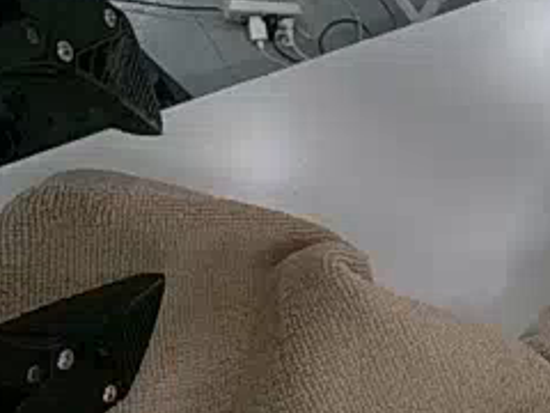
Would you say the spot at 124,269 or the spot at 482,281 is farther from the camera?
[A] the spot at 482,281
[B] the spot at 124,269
A
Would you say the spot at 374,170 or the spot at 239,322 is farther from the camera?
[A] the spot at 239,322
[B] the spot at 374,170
B
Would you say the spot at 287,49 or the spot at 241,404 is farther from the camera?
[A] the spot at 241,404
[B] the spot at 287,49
B
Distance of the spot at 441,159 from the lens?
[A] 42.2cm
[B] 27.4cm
B
